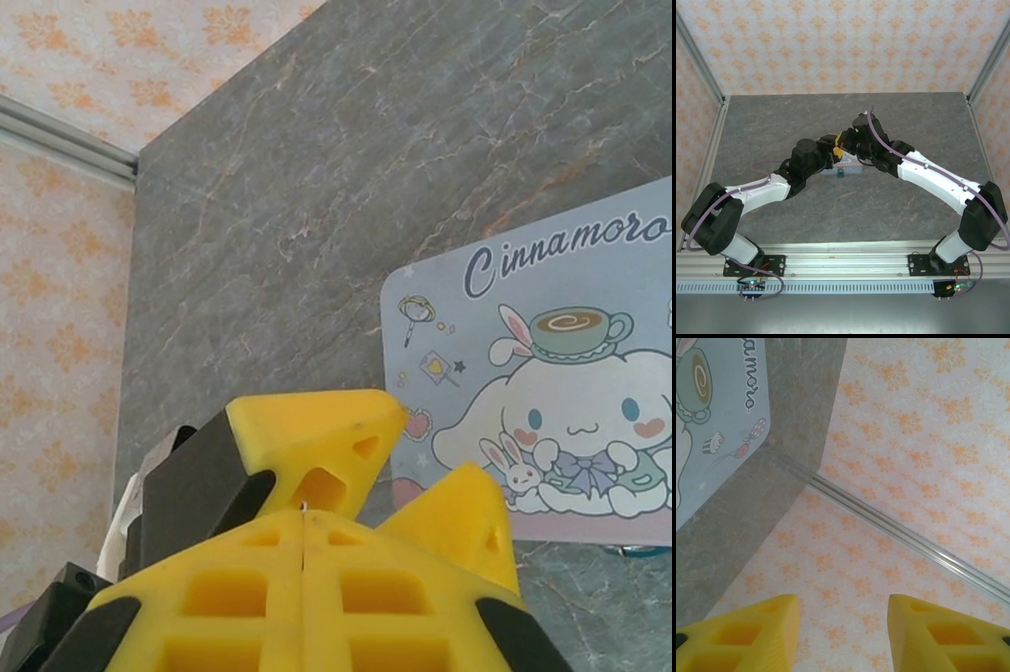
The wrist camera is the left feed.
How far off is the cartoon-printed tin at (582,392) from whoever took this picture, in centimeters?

About 21.3 cm.

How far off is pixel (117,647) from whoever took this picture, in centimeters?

About 5.4 cm.

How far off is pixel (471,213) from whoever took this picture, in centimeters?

About 34.8 cm.

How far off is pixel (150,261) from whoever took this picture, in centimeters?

About 61.8 cm.

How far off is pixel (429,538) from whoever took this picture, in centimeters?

About 13.9 cm.

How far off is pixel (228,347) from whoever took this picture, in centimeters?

About 49.0 cm.

